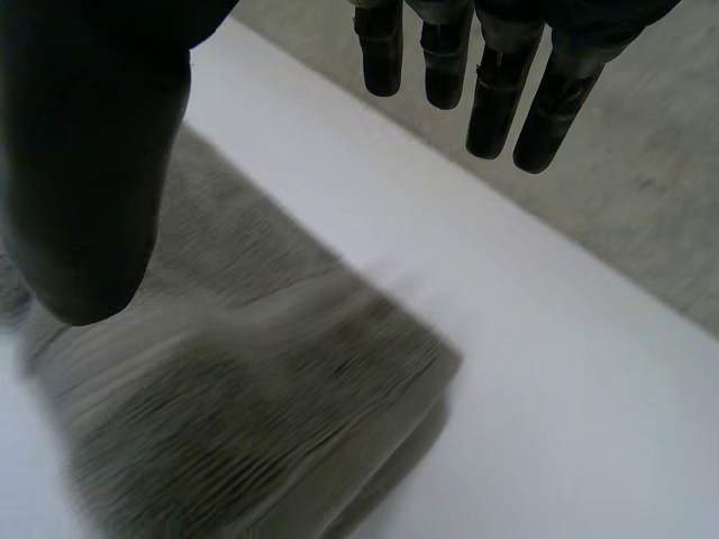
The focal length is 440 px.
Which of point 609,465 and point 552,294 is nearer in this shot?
point 609,465

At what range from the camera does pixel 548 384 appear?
0.40 m

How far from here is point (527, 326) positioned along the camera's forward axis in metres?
0.44

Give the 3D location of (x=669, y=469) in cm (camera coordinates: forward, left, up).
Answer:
(37.8, -27.0, -17.6)

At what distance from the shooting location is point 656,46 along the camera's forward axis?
18.93 inches

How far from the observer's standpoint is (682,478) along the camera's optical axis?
376 mm

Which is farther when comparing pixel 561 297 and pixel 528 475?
pixel 561 297

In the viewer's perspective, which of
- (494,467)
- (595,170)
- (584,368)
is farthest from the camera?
(595,170)

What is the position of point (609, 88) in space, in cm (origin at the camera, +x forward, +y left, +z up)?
(51.4, -29.8, 20.9)

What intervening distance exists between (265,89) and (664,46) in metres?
0.47

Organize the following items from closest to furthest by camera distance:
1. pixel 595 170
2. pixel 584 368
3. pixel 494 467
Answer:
1. pixel 494 467
2. pixel 584 368
3. pixel 595 170

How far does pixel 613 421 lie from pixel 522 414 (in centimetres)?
9.8

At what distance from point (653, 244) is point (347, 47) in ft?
1.64

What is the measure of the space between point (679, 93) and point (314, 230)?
0.43 meters

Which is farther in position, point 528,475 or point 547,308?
point 547,308

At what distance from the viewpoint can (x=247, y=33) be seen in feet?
2.31

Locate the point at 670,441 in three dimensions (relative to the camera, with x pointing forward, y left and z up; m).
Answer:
(0.399, -0.286, -0.160)

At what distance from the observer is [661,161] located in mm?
513

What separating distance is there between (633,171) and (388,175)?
11.64 inches

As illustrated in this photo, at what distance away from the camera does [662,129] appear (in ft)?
1.65

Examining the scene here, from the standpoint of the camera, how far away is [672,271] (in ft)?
1.78

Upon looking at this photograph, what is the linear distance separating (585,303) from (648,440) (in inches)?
6.17

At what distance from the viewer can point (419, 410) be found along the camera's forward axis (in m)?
0.34
